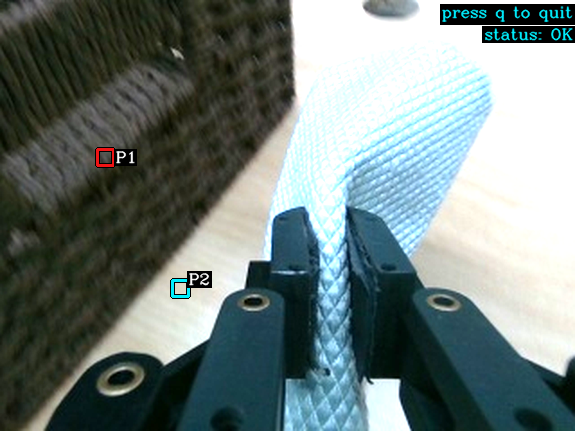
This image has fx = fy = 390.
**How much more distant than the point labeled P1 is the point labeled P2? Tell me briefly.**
The gap is 4.6 cm.

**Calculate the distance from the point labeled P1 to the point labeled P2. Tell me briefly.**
About 7.3 cm apart.

